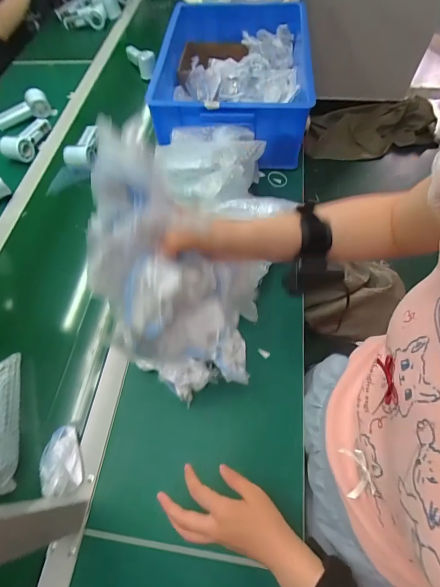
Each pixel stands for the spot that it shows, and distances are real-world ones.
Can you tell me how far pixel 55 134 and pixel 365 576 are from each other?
127.1cm

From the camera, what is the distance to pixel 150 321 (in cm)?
30.4

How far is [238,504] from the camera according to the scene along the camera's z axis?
1.161 ft

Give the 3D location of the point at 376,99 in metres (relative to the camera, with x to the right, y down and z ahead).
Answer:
(1.000, -1.248, 2.050)

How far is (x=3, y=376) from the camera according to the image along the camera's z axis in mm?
507

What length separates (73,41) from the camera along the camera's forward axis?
1144 mm

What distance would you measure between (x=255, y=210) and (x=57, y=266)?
2.224 ft

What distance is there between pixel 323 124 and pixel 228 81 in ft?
4.324

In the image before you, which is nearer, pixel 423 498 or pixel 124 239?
pixel 423 498

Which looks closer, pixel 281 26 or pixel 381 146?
pixel 281 26

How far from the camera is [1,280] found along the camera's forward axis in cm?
88.5

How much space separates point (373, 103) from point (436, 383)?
2.426 metres

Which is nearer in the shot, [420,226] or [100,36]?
[420,226]

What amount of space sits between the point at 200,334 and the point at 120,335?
8.5cm

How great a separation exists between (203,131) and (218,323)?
1.477ft

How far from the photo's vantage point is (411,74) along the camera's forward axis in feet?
6.335

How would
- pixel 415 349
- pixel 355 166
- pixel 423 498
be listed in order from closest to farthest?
pixel 423 498 → pixel 415 349 → pixel 355 166

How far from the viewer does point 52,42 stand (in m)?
1.162

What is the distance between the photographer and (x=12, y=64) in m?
1.089

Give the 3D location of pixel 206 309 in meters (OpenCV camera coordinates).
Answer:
(-0.015, 0.017, 0.344)

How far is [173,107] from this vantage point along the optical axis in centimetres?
63.4

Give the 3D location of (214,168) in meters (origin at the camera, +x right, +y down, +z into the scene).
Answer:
(-0.012, -0.239, 0.609)

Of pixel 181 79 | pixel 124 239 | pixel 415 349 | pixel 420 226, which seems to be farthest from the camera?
pixel 181 79
